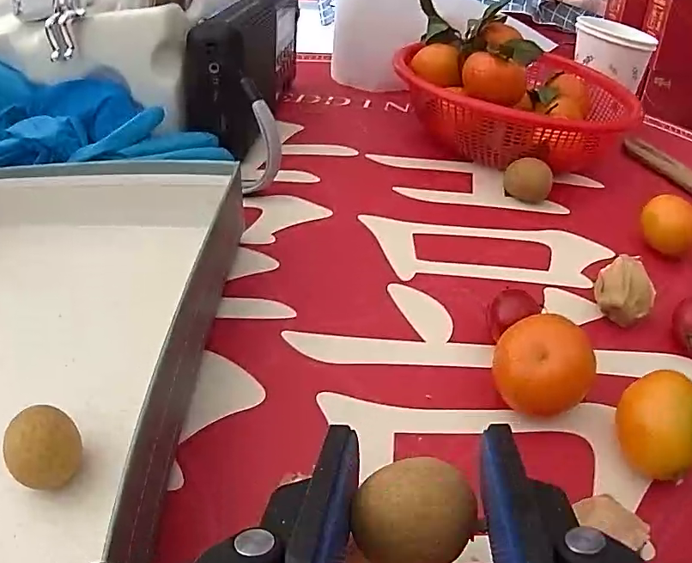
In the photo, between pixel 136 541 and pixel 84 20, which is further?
pixel 84 20

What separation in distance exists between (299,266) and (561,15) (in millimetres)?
1507

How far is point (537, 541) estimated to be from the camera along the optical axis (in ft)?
0.24

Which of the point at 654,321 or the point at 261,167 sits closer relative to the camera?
the point at 654,321

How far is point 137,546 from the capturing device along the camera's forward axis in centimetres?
12.0

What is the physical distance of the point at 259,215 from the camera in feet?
0.89

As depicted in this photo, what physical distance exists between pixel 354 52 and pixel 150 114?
0.21 metres

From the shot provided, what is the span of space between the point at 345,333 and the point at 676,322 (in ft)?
0.47

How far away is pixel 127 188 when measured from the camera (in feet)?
0.78

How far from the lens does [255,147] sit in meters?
0.33

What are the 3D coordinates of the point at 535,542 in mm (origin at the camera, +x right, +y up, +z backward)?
(29, -41, -72)

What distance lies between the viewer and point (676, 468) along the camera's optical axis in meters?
0.14

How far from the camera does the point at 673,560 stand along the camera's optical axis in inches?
5.04

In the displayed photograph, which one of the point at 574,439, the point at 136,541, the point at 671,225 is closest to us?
the point at 136,541

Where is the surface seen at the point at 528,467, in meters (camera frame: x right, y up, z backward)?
(0.060, -0.062, -0.160)

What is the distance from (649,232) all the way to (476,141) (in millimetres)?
112

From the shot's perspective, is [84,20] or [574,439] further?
[84,20]

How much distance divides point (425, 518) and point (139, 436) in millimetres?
77

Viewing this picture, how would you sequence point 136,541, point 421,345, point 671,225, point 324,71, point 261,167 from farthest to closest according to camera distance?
point 324,71
point 261,167
point 671,225
point 421,345
point 136,541

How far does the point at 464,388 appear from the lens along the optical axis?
7.35 inches

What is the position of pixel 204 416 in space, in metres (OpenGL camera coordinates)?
(-0.050, -0.046, -0.176)

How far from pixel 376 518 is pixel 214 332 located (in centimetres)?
12.7

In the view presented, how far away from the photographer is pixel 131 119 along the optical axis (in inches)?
10.09
